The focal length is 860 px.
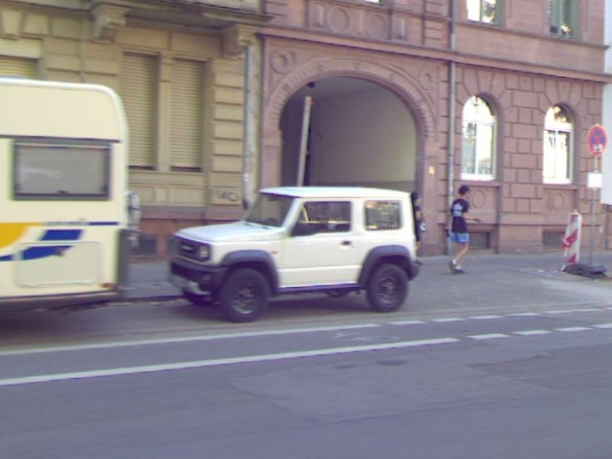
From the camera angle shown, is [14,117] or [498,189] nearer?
[14,117]

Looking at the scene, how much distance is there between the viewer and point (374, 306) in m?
12.4

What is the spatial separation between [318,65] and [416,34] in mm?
2667

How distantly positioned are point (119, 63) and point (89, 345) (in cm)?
838

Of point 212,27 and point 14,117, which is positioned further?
point 212,27

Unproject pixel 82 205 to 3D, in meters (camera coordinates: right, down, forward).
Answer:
(-2.45, -0.27, 9.88)

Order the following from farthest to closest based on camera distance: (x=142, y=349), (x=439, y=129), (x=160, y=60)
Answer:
1. (x=439, y=129)
2. (x=160, y=60)
3. (x=142, y=349)

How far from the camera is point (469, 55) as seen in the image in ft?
64.9

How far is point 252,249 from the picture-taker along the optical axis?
11.4 meters

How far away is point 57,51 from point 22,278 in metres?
7.23

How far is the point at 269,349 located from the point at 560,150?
15357mm

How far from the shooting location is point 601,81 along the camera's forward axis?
2216 cm

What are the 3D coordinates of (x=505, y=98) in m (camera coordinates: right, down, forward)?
(4.90, -3.08, 20.58)

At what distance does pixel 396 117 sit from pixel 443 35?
7.20ft

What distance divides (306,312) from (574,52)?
13.2 metres

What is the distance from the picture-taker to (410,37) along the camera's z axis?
63.0ft

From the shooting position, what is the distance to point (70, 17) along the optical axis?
15.9m

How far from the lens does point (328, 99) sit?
77.3 feet

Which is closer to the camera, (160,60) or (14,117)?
(14,117)

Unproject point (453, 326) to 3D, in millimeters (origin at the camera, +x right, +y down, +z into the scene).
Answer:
(1850, 1166, 10603)

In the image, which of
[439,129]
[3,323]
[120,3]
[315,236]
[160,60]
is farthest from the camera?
[439,129]

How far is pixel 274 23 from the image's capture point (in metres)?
17.4

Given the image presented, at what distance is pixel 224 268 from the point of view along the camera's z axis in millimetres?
11603
